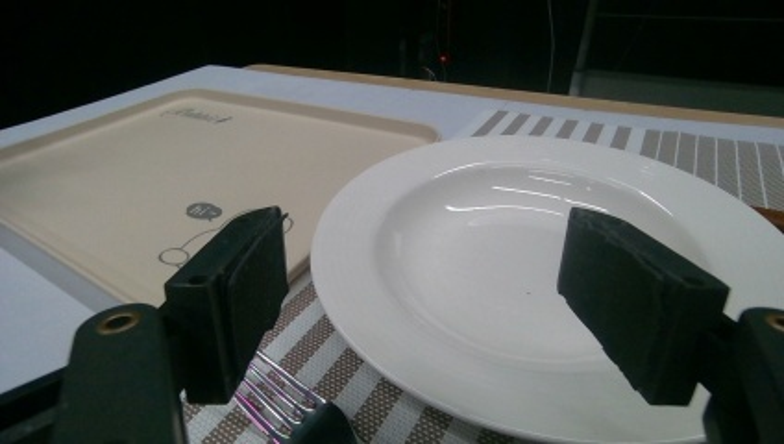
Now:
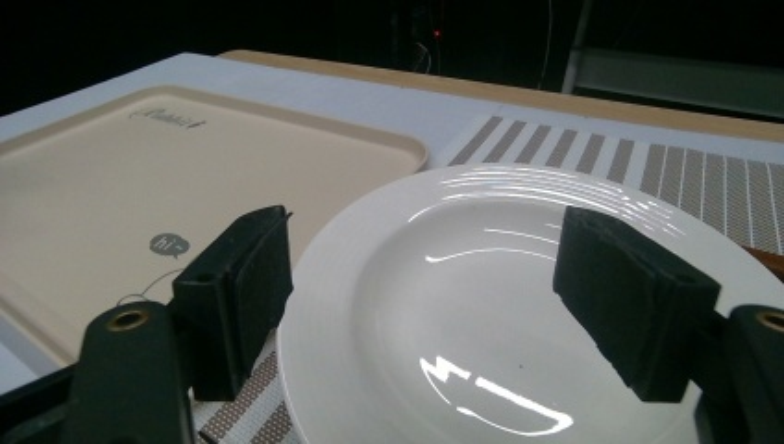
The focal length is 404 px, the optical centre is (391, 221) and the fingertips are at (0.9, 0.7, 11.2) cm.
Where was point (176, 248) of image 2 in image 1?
[210, 213]
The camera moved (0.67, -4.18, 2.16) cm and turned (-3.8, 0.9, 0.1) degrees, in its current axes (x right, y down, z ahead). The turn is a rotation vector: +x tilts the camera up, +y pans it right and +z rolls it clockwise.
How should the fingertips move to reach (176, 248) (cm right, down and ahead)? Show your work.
Match in image 1: (210, 213)
Lens distortion: small
Corrected for the turn = (210, 213) rotated by (3.8, -0.9, -0.1) degrees = (202, 186)
Disparity in y = 186 - 248 = -62 px
Pixels from centre = 186 - 221 = -35 px
Depth = (focal length · move down - pixels from centre · move ahead) / disparity = (404 · (-4.18) - (-35) · 2.16) / (-62) = (-1688.72 - (-75.6)) / (-62) = -1613.12 / (-62) = 26.0 cm
Right of the camera = (x - centre x) · depth / focal length = (176 - 391) · 26.0 / 404 = -13.8 cm
Down from the camera = (y - centre y) · depth / focal length = (248 - 221) · 26.0 / 404 = 1.7 cm
Offset = (right, down, depth) - fingertips = (-13.8, 1.7, 26.0) - (0.9, 0.7, 11.2) = (-14.7, 1.0, 14.8) cm
Would the fingertips close on that exact spot? no
